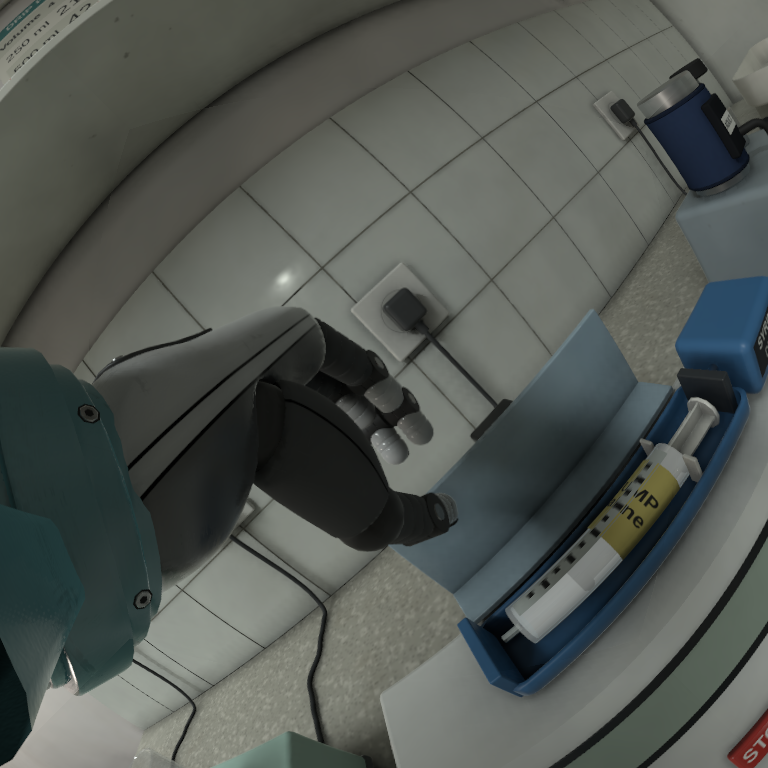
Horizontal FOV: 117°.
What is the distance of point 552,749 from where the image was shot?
0.084m

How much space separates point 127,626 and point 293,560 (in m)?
0.448

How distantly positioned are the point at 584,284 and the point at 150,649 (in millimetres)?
866

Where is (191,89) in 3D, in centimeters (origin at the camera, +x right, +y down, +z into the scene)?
(-23.5, -36.0, 31.8)

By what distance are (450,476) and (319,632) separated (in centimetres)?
34.5

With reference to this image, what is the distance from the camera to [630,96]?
1.554 feet

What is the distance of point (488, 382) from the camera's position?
45.9 centimetres

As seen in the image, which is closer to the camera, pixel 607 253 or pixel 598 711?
pixel 598 711

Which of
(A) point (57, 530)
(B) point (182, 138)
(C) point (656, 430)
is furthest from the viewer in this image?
(B) point (182, 138)

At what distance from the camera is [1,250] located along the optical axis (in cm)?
24.6

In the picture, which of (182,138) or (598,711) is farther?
(182,138)

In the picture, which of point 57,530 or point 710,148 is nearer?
point 57,530

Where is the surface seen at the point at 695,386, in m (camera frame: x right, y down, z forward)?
(0.152, 0.001, 0.140)

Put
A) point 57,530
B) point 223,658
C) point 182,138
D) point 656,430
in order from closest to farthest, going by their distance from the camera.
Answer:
point 57,530 < point 656,430 < point 182,138 < point 223,658

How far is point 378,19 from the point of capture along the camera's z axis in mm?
393

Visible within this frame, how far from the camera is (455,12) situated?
16.16 inches

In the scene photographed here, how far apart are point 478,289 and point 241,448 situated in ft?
1.393

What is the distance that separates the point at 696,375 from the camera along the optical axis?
0.136 meters

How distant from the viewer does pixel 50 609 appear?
15 millimetres

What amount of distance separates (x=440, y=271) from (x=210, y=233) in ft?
0.918

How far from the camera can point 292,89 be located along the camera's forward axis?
0.388m

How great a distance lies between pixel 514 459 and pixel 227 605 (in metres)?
0.456

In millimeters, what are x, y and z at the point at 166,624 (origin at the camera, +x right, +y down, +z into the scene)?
(-321, 355, 411)
